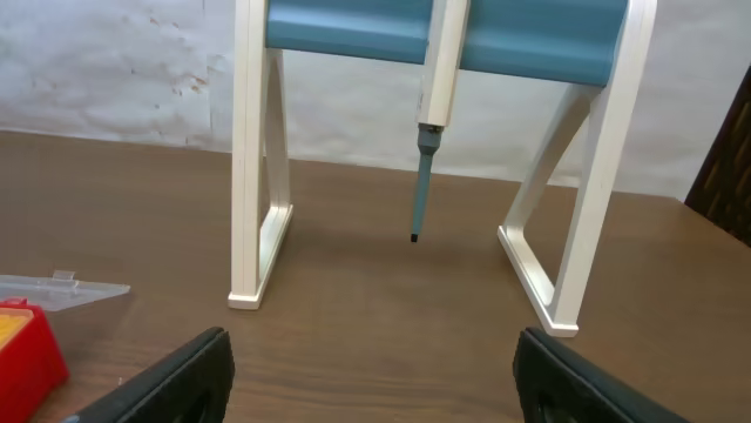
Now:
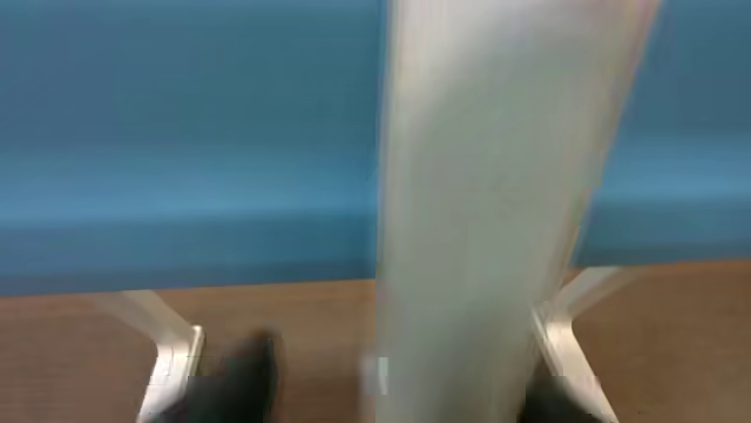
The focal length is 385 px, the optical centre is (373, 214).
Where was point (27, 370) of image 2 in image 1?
[190, 211]
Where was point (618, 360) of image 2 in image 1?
[561, 263]
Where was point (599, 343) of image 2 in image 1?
[549, 254]
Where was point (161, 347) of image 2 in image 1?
[272, 202]
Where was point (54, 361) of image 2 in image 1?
[204, 210]
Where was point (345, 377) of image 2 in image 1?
[382, 242]
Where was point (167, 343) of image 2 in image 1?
[276, 201]
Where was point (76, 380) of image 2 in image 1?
[218, 219]
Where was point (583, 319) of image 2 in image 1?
[541, 242]
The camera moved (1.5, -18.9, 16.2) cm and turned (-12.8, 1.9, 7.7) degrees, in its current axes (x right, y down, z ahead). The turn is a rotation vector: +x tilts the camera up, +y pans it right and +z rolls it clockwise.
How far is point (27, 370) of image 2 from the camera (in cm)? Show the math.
Same point in image 1: (190, 211)
Lens distortion: small
With the camera's turn undone = (190, 211) rotated by (12.8, -1.9, -7.7) degrees = (166, 150)
Shift in y = 150 - 370 = -220 px
Pixels from centre = 150 - 214 = -64 px
Depth = (focal length × move down - pixels from centre × move ahead) / shift = (385 × (-18.9) - (-64) × 16.2) / (-220) = (-7276.5 - (-1036.8)) / (-220) = -6239.7 / (-220) = 28.4 cm
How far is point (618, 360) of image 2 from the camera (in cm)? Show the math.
Same point in image 1: (561, 263)
Lens distortion: small
With the camera's turn undone = (561, 263) rotated by (12.8, -1.9, -7.7) degrees = (545, 152)
Shift in y = 152 - 360 = -208 px
Pixels from centre = 152 - 214 = -62 px
Depth = (focal length × move down - pixels from centre × move ahead) / shift = (385 × (-18.9) - (-62) × 16.2) / (-208) = (-7276.5 - (-1004.4)) / (-208) = -6272.1 / (-208) = 30.2 cm
